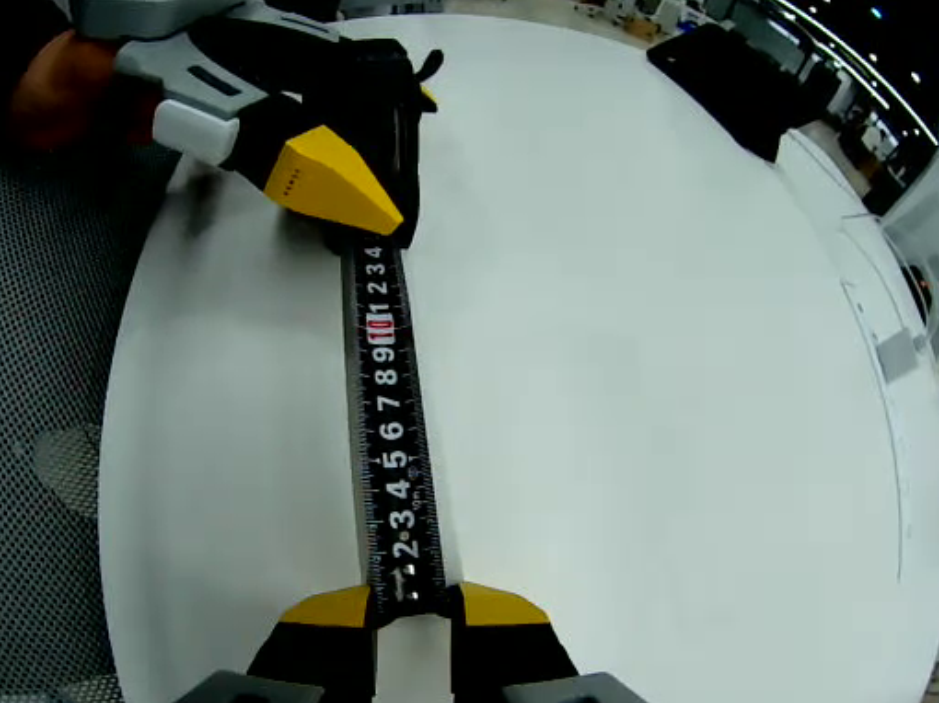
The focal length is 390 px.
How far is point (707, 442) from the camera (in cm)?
14.1
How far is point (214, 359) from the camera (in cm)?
15.0
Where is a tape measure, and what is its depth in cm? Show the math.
Location: (393, 459)
Endpoints: (351, 434), (424, 425)
Apparent span = √((424 − 351)² + (434 − 425)²) = 74 px
True span ≈ 2.3 cm
Distance from the camera = focal length × true span / apparent span = 390 × 2.3 / 74 = 12.1 cm
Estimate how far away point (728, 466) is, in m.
0.138
